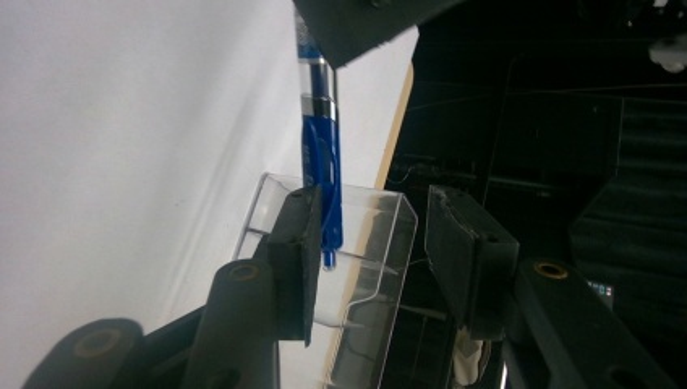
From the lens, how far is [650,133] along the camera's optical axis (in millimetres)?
1952

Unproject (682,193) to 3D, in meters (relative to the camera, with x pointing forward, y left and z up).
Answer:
(1.894, -1.847, 0.009)

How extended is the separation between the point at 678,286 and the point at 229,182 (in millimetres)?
2540

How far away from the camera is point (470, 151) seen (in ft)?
5.545

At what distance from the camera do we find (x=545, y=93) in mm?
1700

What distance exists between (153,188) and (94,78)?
5.5 cm

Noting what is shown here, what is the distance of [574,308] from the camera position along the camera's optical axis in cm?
6.4

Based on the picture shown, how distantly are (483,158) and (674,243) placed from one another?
4.038 ft

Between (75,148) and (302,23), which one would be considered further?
(75,148)

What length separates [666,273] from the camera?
1.889m

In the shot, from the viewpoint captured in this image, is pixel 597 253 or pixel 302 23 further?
pixel 597 253

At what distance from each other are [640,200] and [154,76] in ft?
8.234

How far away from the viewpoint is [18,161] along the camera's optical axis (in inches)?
4.88

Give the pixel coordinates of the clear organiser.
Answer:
(368,243)

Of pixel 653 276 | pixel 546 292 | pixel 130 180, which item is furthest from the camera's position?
pixel 653 276

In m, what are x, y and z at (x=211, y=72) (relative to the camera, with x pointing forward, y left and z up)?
(0.195, 0.073, 0.069)

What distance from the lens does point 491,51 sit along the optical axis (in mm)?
1706

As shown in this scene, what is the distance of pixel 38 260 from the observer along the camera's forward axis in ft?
0.439
